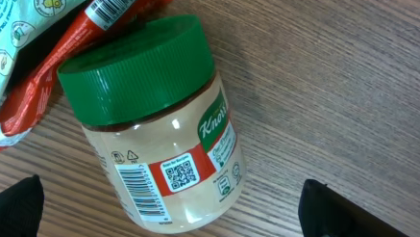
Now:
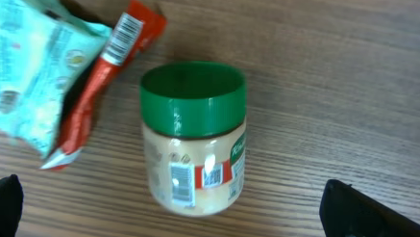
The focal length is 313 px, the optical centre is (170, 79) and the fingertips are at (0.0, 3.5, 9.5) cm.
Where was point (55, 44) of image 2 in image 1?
out of view
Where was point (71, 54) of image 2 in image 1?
out of view
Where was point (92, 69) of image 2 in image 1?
[70, 27]
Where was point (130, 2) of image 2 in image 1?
out of view
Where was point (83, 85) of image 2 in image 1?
[51, 46]
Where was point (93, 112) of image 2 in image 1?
[55, 84]
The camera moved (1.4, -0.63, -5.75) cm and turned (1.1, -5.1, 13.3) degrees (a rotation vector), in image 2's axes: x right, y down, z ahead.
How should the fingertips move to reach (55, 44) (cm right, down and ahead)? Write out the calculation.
In image 1: out of view, so can't triangulate
Depth by eye ≈ 18.8 cm
Right of the camera = (x - centre x) * depth / focal length = (55 - 170) * 18.8 / 313 = -6.9 cm
Down from the camera = (y - centre y) * depth / focal length = (44 - 79) * 18.8 / 313 = -2.1 cm
From the fingertips = (right, down, depth) - fingertips = (-6.9, -2.1, 18.8) - (0.0, 3.5, 9.5) = (-6.9, -5.6, 9.3) cm
Between the fingers? no
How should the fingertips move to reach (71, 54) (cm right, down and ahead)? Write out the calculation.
In image 1: out of view, so can't triangulate
Depth by eye ≈ 19.1 cm
Right of the camera = (x - centre x) * depth / focal length = (71 - 170) * 19.1 / 313 = -6.0 cm
Down from the camera = (y - centre y) * depth / focal length = (54 - 79) * 19.1 / 313 = -1.5 cm
From the fingertips = (right, down, depth) - fingertips = (-6.0, -1.5, 19.1) - (0.0, 3.5, 9.5) = (-6.0, -5.0, 9.6) cm
Between the fingers? no
